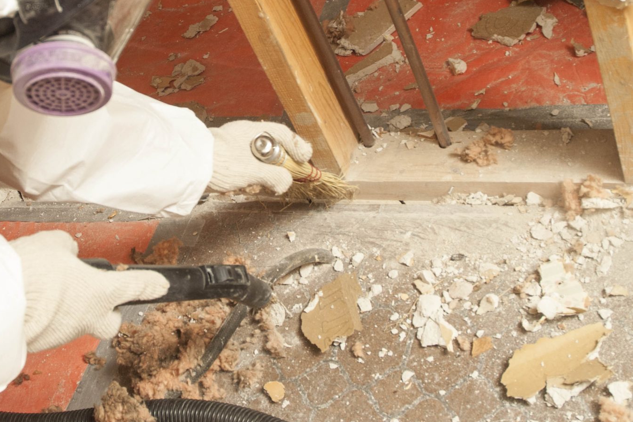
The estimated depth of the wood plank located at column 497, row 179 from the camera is 112.9 cm.
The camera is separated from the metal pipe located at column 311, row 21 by 116.7 cm.
